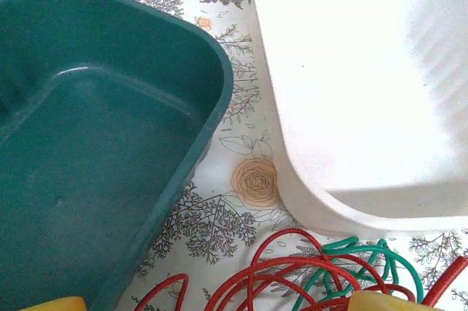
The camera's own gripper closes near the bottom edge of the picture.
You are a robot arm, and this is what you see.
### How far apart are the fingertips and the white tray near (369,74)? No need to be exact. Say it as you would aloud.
twenty-five centimetres

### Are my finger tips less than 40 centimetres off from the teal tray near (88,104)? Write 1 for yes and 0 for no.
1

